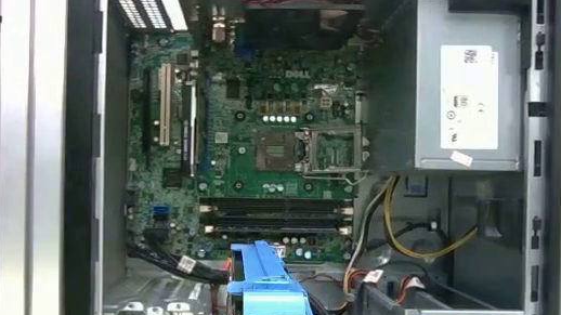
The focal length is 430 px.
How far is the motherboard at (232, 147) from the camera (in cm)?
45.4
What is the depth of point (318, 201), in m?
0.46
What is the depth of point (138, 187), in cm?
46.2
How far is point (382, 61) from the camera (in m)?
0.40
